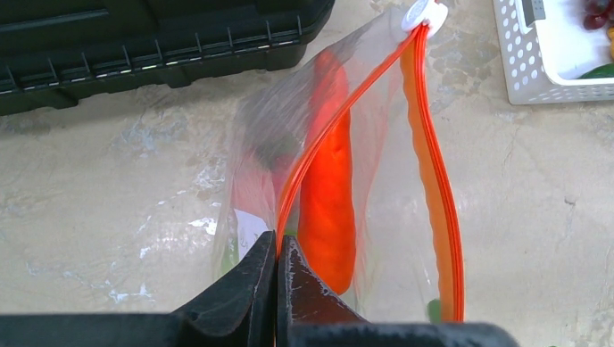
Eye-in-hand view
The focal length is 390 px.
**Question:** What distance is the surface at [79, 255] from the camera at, in m? No need to be exact. Just the number.
**Answer:** 0.38

**Question:** Is the surface at [563, 246] at less than 0.18 meters from the camera? True or false?
**Answer:** False

**Question:** Need depth of the surface at [532, 86] from the camera. (in m) No need to be exact. Just the number.
**Answer:** 0.39

**Question:** Has the surface at [256, 164] got more than 0.2 meters of space between it and the camera? True or false?
**Answer:** True

**Question:** So how far away from us is the surface at [119, 264] in this picture, in m? No need to be exact. Just the number.
**Answer:** 0.38

**Question:** how about the surface at [488, 84], is it farther than 1 meter from the camera
True or false?
**Answer:** False

**Question:** Find the distance between the surface at [298, 285] and the camera. (in m) No need to be exact. Just the number.
**Answer:** 0.09

